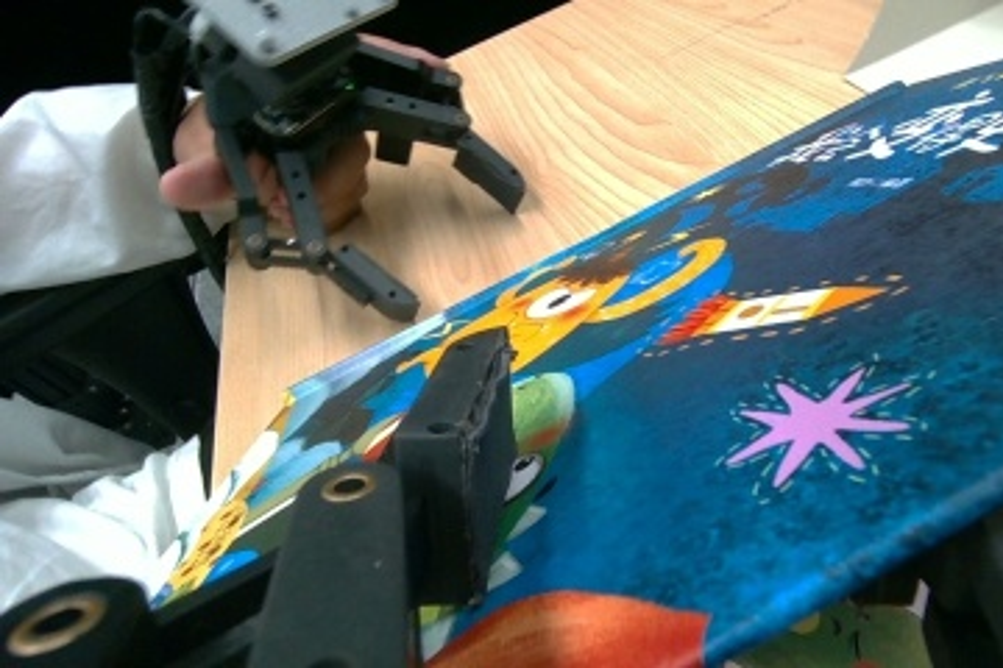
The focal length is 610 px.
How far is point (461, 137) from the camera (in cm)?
29.3
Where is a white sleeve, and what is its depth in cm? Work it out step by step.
Position in the image: (87, 221)
Edge pixels: (66, 90), (97, 277)
Size in pixels = √((97 - 66)² + (277 - 90)²) = 190 px
Real size ≈ 10.1 cm
Distance = focal length · real size / size in pixels = 610 · 10.1 / 190 = 32.4 cm
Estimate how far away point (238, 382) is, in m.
0.279
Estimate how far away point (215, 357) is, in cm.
45.6
